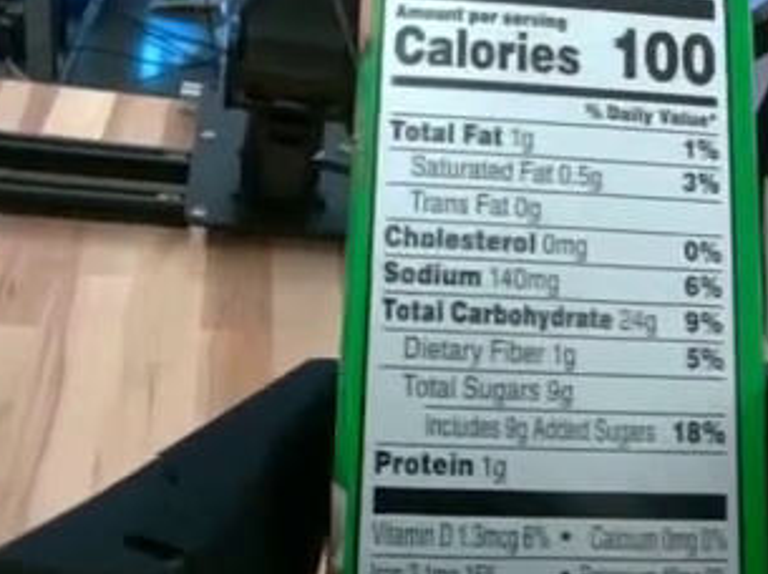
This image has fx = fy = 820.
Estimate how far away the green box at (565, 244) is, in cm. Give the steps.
Real span ≈ 4.1 cm
Opposite edges: (351, 244), (759, 244)
Apparent span = 759 − 351 = 408 px
Distance = focal length × real span / apparent span = 820 × 4.1 / 408 = 8.2 cm
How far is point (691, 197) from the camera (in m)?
0.083
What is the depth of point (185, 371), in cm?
46.7
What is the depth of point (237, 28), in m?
0.493
